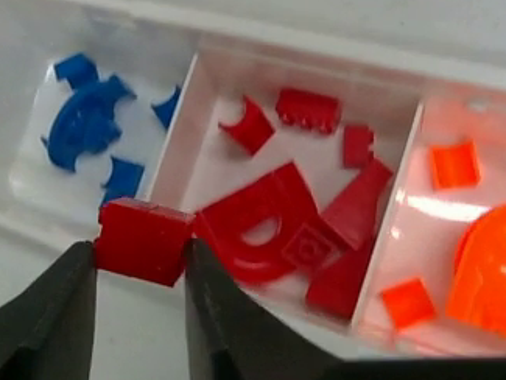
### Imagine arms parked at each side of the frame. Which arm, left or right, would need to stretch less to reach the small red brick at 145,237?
Left

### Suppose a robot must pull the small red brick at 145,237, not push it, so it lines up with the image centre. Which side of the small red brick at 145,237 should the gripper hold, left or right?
Right

